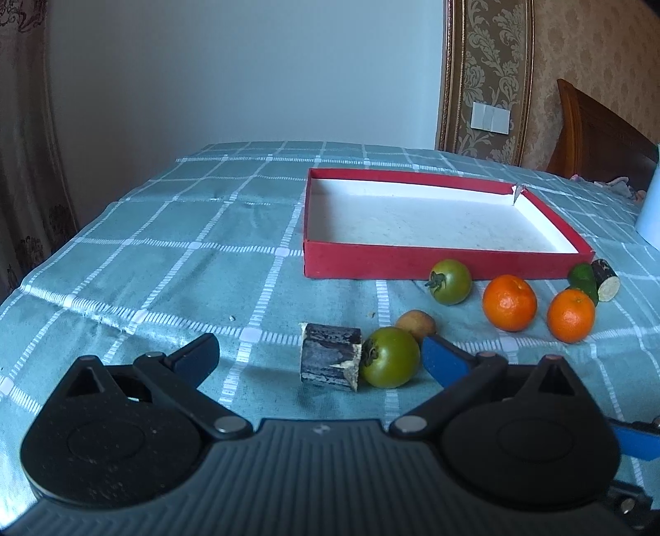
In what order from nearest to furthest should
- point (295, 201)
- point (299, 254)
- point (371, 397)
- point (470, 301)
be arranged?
point (371, 397) < point (470, 301) < point (299, 254) < point (295, 201)

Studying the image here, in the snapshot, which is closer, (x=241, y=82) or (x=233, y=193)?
(x=233, y=193)

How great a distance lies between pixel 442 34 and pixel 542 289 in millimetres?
844

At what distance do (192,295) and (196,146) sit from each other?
2.478 ft

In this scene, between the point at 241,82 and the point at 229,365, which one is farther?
the point at 241,82

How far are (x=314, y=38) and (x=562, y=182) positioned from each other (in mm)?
783

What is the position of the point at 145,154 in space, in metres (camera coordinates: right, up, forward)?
(-0.541, 0.329, 0.800)

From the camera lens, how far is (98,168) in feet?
2.541

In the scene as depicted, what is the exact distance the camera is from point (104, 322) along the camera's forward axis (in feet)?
0.632

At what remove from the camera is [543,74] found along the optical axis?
0.811 metres

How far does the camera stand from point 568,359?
166mm

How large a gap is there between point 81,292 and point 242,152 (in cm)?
48.0

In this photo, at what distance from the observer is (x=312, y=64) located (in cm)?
75.5

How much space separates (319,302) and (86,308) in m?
0.199

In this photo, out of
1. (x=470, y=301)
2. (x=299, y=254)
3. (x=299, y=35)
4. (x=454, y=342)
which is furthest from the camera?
(x=299, y=35)

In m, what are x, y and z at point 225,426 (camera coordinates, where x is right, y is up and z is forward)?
(-0.021, -0.037, 0.059)

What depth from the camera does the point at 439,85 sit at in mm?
772

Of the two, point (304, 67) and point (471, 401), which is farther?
point (304, 67)

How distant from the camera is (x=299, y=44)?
717mm

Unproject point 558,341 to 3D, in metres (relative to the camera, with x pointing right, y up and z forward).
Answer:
(0.189, -0.064, 0.184)

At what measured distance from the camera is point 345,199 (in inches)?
15.04

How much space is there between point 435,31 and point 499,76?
0.875ft

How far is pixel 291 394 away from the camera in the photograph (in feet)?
0.518
